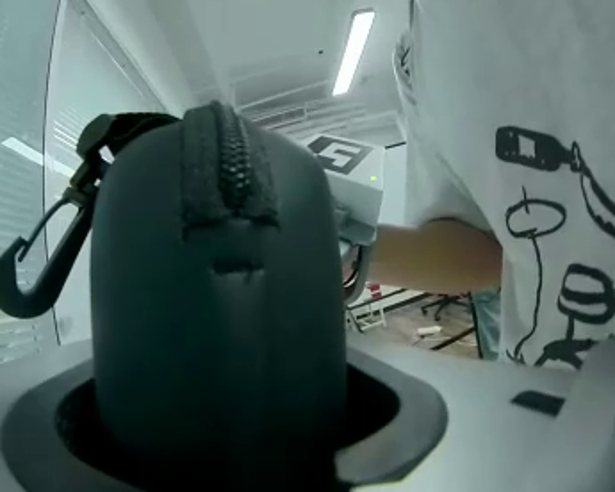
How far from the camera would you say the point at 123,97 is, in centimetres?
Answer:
94 cm
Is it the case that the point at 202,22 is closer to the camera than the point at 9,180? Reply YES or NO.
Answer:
NO
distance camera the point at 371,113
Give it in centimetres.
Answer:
408 cm
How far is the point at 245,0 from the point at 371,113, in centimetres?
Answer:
279 cm
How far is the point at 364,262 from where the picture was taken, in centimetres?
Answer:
21 cm
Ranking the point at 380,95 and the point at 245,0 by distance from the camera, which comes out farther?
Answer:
the point at 380,95
